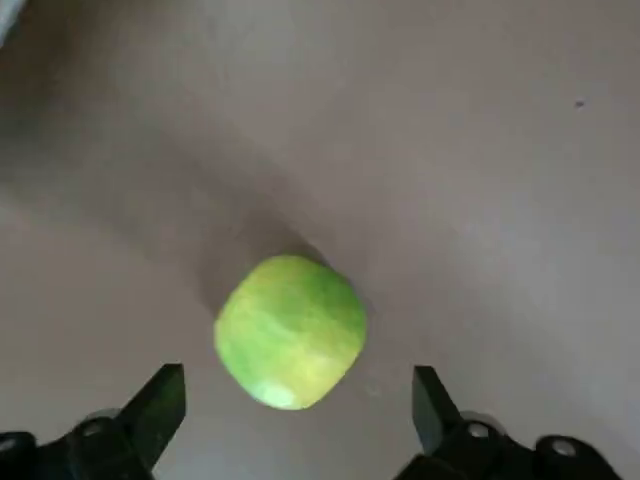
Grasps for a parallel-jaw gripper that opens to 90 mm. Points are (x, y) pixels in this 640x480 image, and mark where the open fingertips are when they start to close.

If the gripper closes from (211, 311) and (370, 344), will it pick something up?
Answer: Yes

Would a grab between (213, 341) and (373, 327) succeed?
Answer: Yes

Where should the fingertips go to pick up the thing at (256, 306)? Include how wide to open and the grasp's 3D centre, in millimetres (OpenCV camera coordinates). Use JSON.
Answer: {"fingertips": [[212, 307], [370, 343]], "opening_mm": 90, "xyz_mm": [-17, 44, 215]}

